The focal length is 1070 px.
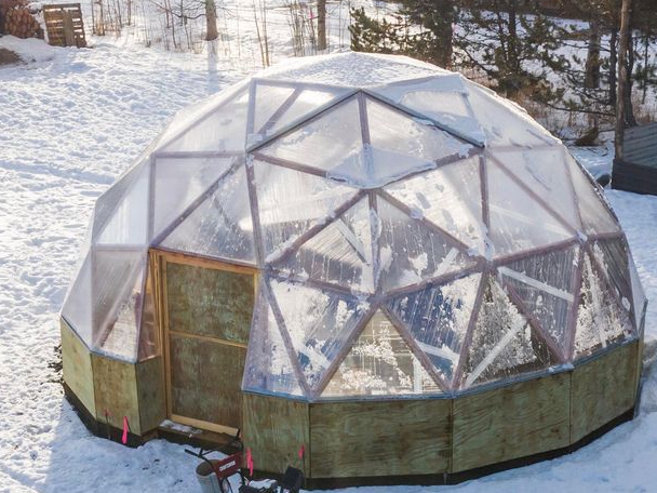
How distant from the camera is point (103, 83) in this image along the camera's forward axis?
972 inches

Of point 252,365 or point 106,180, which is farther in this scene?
point 106,180

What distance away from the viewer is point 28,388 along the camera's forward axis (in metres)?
12.4

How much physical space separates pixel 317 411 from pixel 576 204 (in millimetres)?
3729

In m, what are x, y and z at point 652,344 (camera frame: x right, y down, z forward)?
(3.89, 1.17, 12.78)

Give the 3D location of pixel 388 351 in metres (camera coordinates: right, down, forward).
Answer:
(0.56, 0.98, 9.99)

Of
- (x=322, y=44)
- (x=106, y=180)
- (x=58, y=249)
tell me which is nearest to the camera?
(x=58, y=249)

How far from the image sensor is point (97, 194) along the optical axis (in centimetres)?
1860

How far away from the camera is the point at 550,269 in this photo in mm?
10740

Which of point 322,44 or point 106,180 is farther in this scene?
point 322,44

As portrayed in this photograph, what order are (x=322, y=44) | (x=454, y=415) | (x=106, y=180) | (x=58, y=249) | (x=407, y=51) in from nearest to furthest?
(x=454, y=415) → (x=58, y=249) → (x=106, y=180) → (x=407, y=51) → (x=322, y=44)

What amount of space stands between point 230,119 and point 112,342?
2.71 metres

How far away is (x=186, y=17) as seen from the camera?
1240 inches

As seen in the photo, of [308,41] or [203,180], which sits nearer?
[203,180]

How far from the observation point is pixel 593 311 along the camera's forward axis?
11.0 m

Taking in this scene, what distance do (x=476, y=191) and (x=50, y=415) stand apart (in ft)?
17.1

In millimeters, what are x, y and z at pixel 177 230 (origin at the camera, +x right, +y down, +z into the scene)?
(-1518, -157, 10868)

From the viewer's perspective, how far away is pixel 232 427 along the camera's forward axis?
11.1 m

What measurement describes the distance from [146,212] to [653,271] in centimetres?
761

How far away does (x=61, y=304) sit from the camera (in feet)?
48.1

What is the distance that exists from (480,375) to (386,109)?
301cm

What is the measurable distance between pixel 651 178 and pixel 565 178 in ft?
22.9

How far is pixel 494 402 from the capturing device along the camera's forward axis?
10.2m
